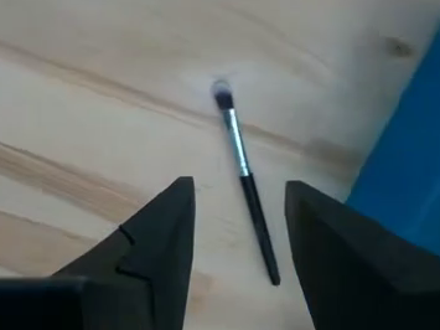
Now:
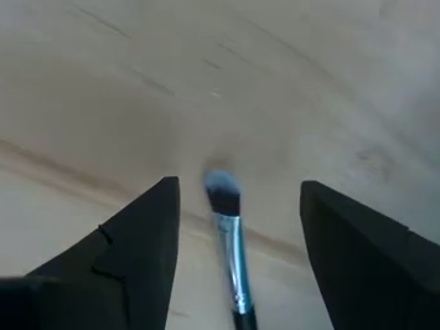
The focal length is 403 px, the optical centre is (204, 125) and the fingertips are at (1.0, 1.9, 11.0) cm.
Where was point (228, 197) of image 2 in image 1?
[226, 97]
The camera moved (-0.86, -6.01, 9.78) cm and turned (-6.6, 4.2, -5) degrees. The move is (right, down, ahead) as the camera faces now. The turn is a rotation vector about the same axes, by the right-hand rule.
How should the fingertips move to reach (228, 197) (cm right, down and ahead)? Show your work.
Match in image 1: (226, 97)
Lens distortion: small
Corrected for the turn = (226, 97) rotated by (6.6, -4.2, 5) degrees = (201, 51)
Disparity in y = 51 - 197 = -146 px
Pixels from centre = 51 - 125 = -74 px
Depth = (focal length * move down - pixels from centre * move ahead) / disparity = (403 * (-6.01) - (-74) * 9.78) / (-146) = (-2422.03 - (-723.72)) / (-146) = -1698.31 / (-146) = 11.6 cm
Right of the camera = (x - centre x) * depth / focal length = (228 - 204) * 11.6 / 403 = 0.7 cm
Down from the camera = (y - centre y) * depth / focal length = (197 - 125) * 11.6 / 403 = 2.1 cm
From the fingertips = (right, down, depth) - fingertips = (0.7, 2.1, 11.6) - (1.0, 1.9, 11.0) = (-0.3, 0.2, 0.6) cm
Between the fingers? maybe
